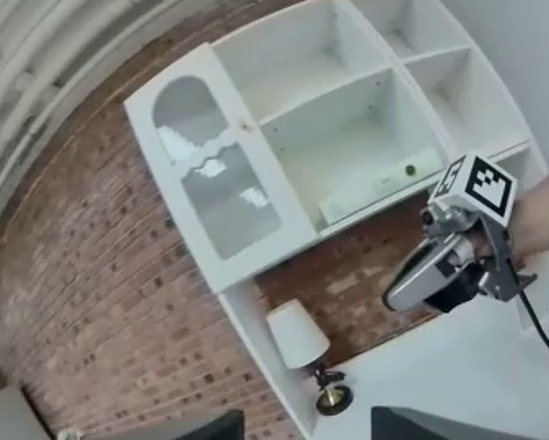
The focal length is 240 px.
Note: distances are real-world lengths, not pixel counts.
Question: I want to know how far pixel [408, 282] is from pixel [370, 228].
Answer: 660 millimeters

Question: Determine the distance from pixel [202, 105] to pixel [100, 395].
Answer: 1546 millimeters

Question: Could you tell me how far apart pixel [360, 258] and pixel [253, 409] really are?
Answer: 819 millimeters

